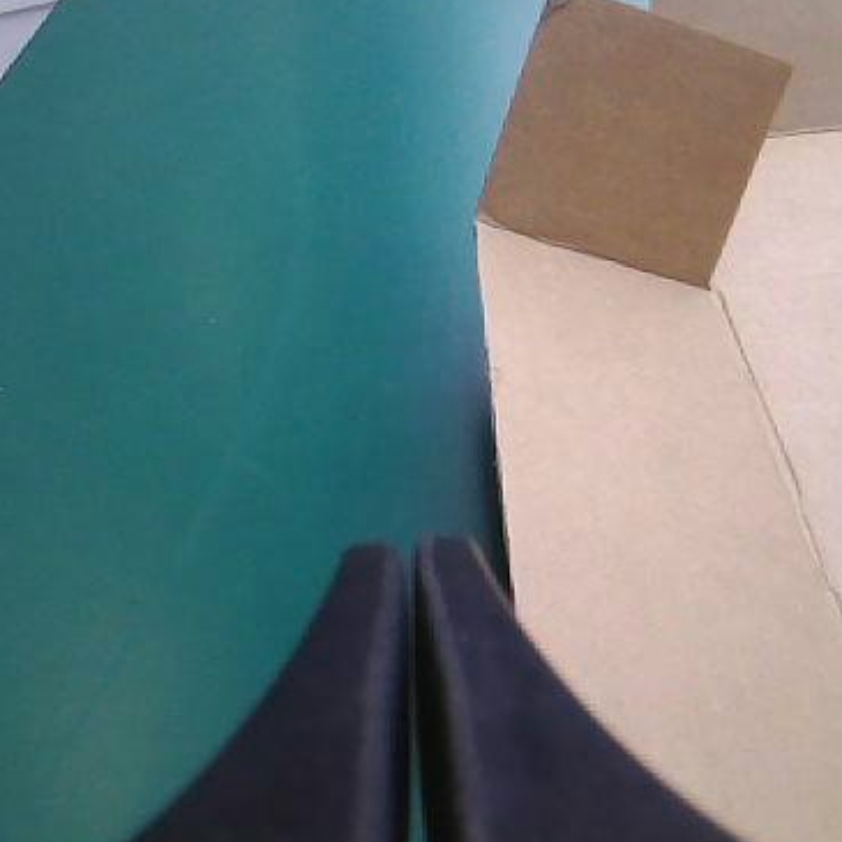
Q: How far ahead of the fingertips is the box at pixel (815, 370), measured along the gripper's pointing direction?
(1) 16.6 centimeters
(2) 24.6 centimeters
A: (2)
Q: The gripper needs to line up with the box at pixel (815, 370); what side-to-side move does that take?
(1) left: 14.0 centimeters
(2) right: 14.0 centimeters
A: (2)
